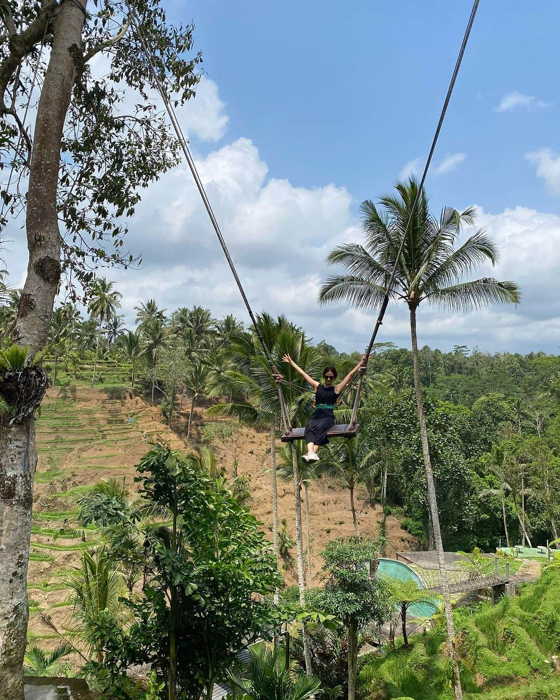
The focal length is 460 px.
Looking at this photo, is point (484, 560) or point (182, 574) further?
point (484, 560)

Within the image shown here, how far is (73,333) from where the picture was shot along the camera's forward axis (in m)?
44.4

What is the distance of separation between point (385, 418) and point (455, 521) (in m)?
7.44

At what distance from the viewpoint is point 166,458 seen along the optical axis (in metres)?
5.69

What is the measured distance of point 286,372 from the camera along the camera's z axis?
12.3 meters

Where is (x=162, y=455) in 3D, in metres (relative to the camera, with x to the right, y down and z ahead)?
(-1.47, 1.32, 5.70)

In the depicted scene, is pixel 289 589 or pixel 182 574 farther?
pixel 289 589

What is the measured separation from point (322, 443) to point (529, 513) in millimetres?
27636

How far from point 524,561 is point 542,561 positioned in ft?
3.11

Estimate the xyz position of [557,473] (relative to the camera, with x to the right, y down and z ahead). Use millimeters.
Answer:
(14802, 6592, 24297)

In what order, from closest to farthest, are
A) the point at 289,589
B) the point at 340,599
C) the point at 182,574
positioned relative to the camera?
the point at 182,574, the point at 340,599, the point at 289,589

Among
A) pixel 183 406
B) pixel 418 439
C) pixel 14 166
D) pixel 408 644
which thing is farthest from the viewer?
pixel 183 406

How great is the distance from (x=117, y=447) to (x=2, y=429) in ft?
99.2

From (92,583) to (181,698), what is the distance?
3176 millimetres

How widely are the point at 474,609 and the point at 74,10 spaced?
20.0m

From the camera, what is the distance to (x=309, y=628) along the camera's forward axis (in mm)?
11750

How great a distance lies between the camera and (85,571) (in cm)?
806

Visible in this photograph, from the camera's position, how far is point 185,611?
581cm

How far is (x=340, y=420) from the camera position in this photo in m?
15.5

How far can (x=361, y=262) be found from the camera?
37.3ft

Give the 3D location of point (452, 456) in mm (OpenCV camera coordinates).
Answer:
(9226, 5674, 24391)

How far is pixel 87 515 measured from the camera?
17.9 ft
